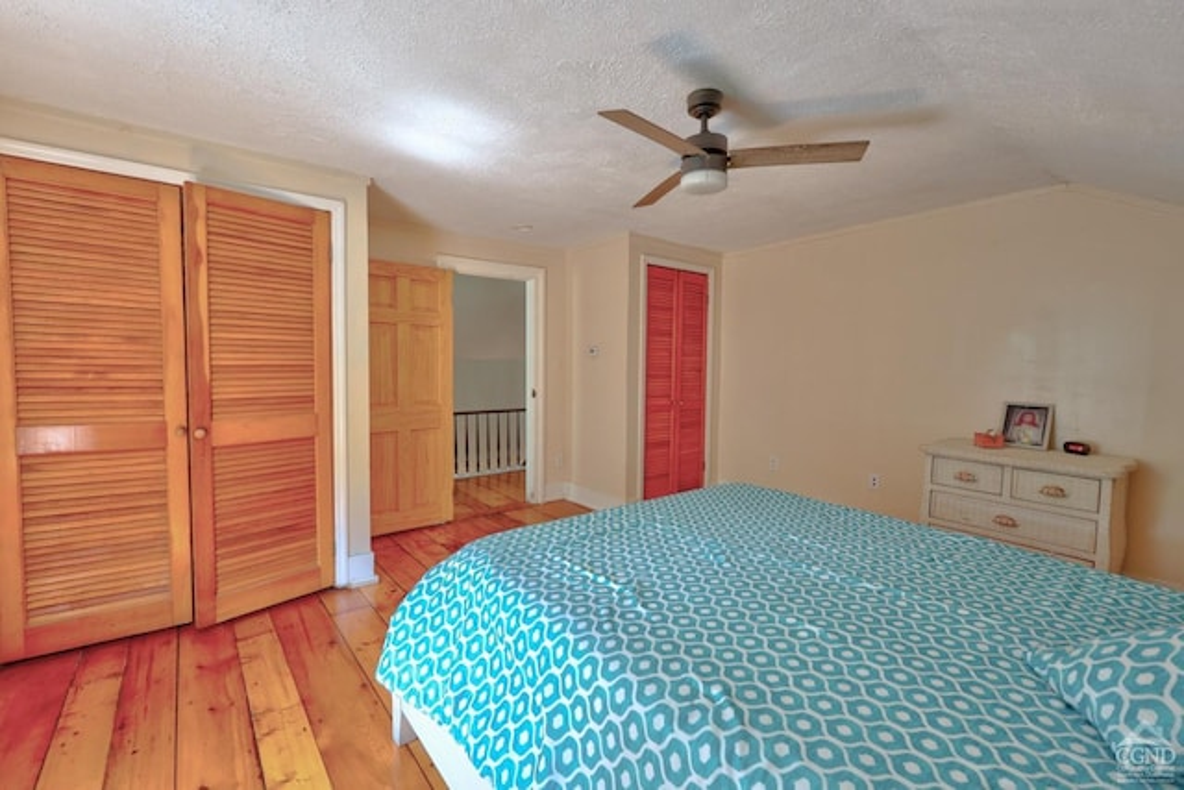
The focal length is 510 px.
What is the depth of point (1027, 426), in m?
2.92
